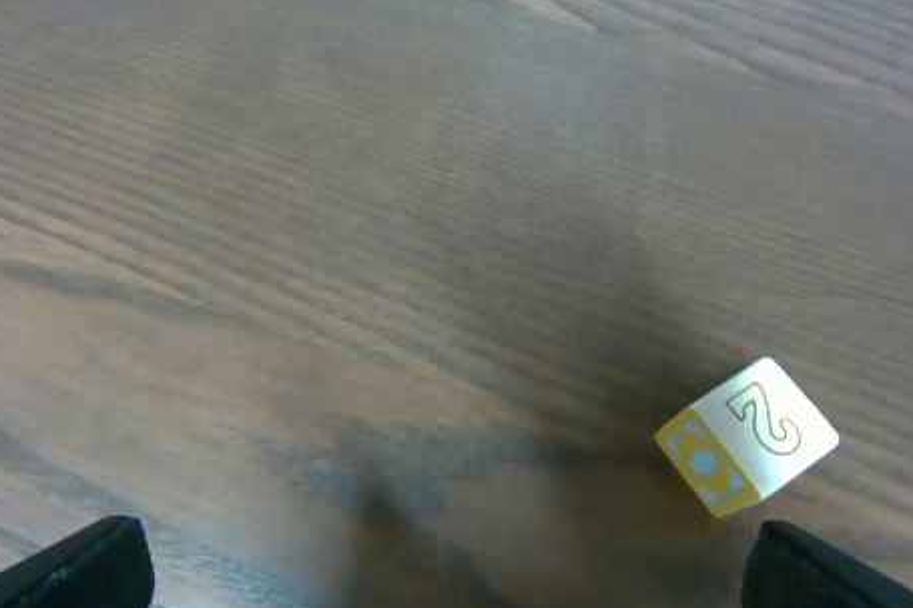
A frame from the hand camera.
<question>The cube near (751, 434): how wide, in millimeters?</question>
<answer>40 millimeters</answer>
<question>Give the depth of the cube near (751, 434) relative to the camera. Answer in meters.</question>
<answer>0.171 meters</answer>
